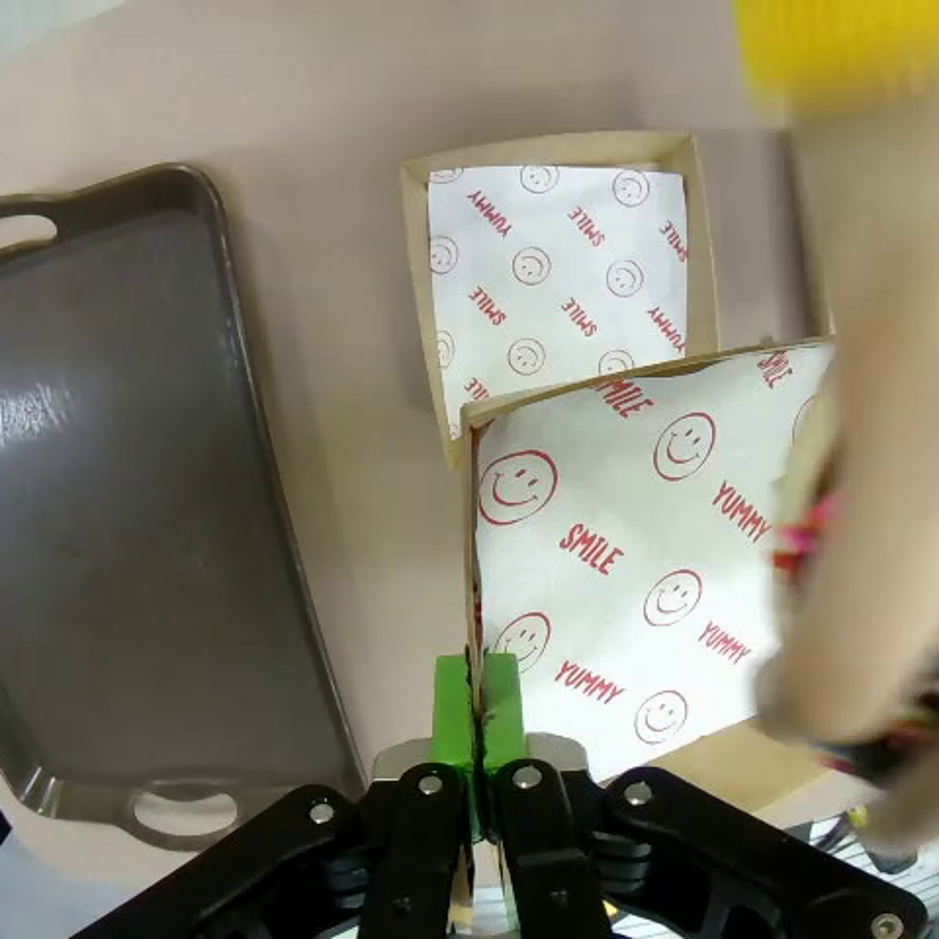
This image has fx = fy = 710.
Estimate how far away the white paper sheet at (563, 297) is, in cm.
34.6
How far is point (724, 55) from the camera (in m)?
0.292
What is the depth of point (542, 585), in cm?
13.4
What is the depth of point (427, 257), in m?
0.322
